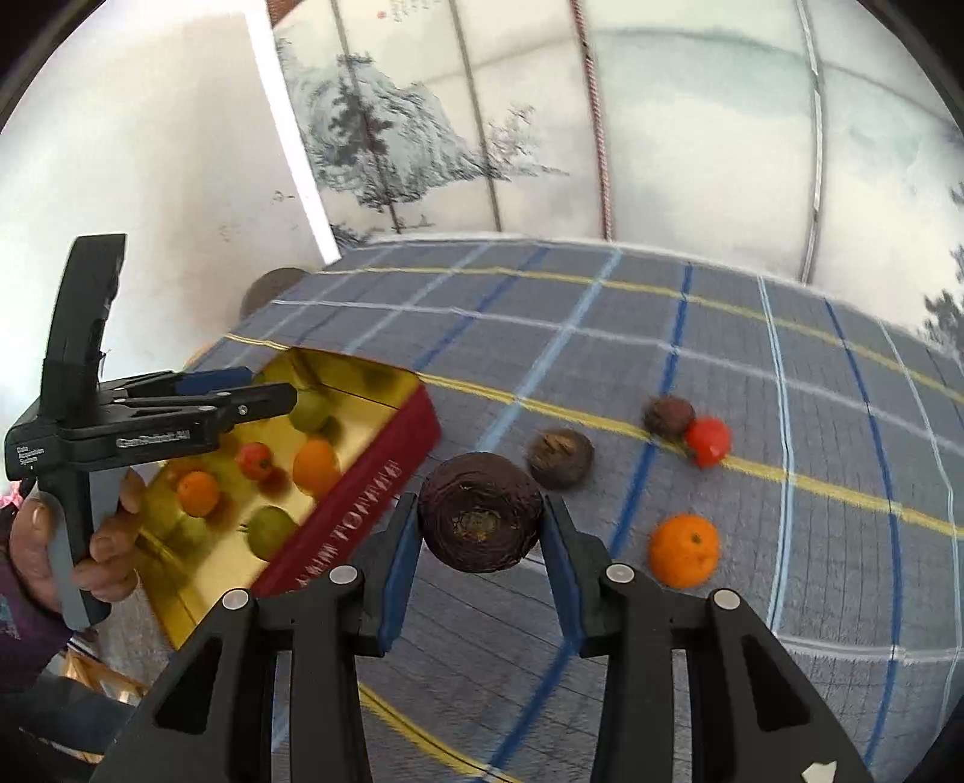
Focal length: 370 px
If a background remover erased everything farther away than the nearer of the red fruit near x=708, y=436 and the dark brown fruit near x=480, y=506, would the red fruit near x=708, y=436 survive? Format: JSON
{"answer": "no"}
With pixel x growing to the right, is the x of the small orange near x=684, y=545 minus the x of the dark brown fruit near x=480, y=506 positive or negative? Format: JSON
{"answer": "positive"}
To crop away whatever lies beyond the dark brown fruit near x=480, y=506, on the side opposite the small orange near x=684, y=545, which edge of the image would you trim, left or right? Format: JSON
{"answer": "left"}
